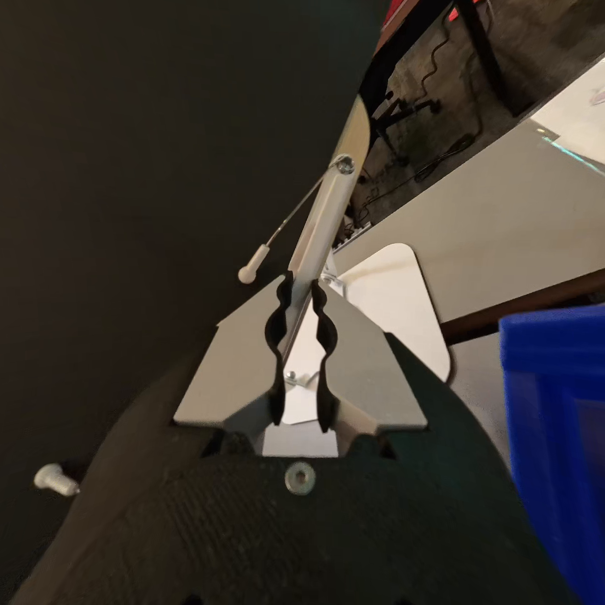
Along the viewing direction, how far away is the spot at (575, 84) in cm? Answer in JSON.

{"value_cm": 20.1}

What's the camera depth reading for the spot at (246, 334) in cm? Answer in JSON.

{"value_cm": 9.2}

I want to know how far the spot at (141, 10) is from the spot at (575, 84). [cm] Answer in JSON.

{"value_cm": 30.6}

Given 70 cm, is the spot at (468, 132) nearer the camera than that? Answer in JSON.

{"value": false}

